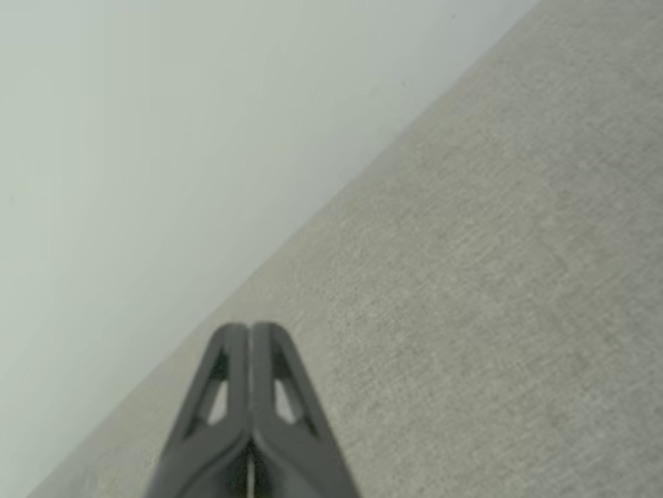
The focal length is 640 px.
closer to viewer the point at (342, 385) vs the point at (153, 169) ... the point at (342, 385)
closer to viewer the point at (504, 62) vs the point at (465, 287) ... the point at (465, 287)
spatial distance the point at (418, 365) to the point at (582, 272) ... 2.8 in
